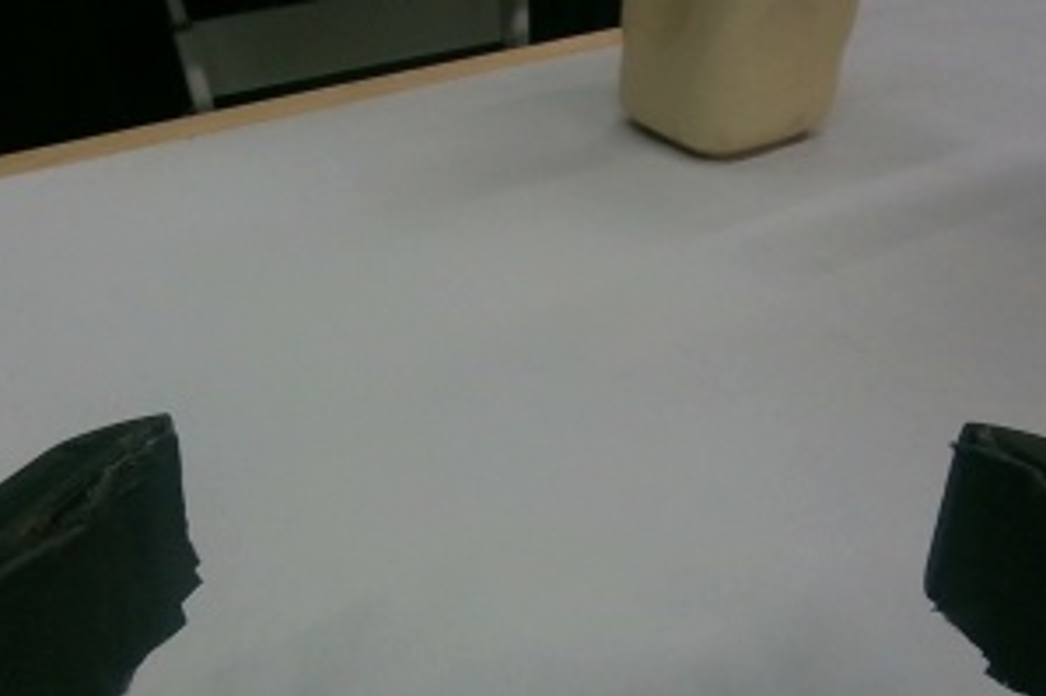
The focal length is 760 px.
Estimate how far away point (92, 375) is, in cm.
24.7
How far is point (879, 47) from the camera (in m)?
0.465
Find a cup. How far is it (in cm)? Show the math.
Location: (739, 68)
Edge pixels: (620, 78), (837, 78)
Apparent size = 837 - 620 = 217 px
Physical size ≈ 9.8 cm
Distance = focal length · physical size / apparent size = 760 · 9.8 / 217 = 34.3 cm
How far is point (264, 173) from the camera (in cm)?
36.6
